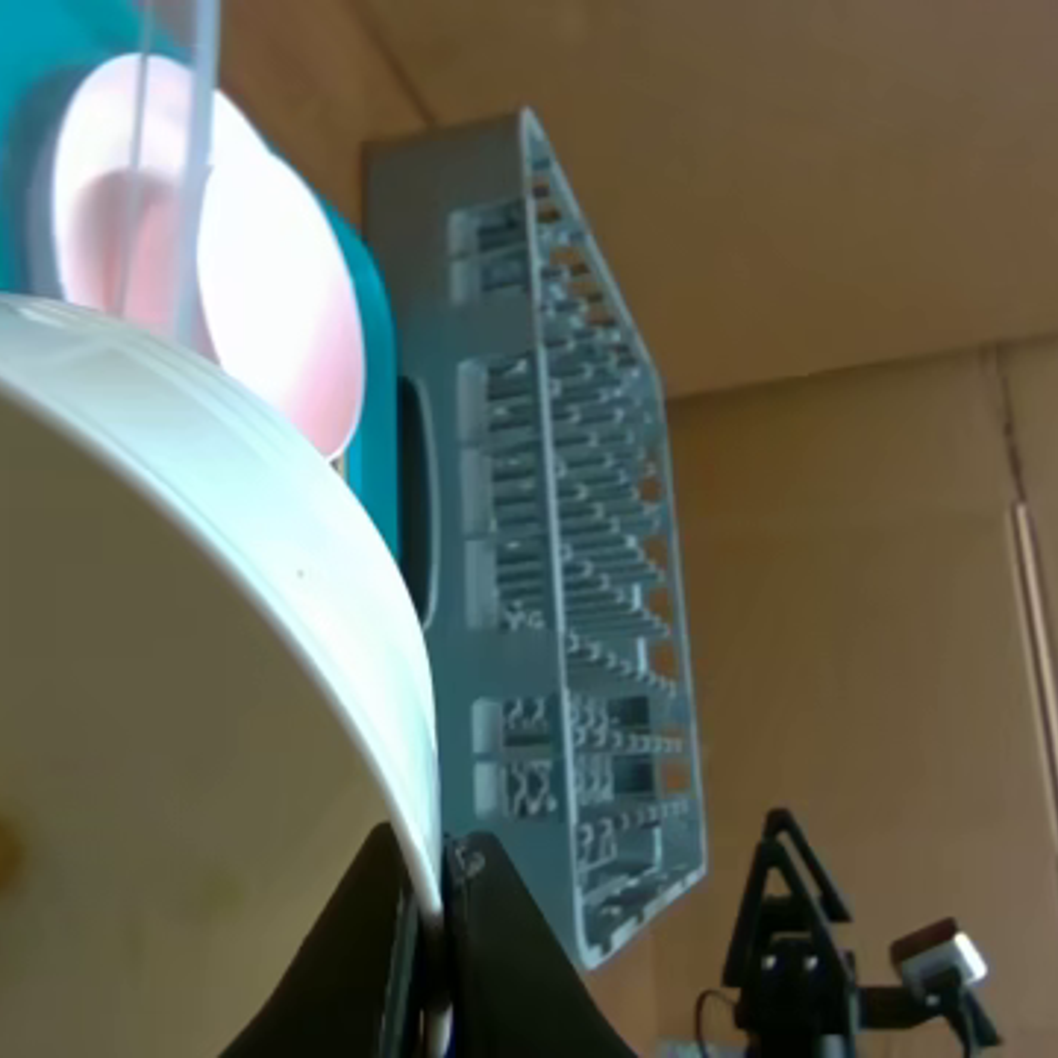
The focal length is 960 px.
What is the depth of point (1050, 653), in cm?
101.3
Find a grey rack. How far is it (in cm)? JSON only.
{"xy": [533, 412], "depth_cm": 52.6}
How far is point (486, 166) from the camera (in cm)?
56.9
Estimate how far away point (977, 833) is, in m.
1.004
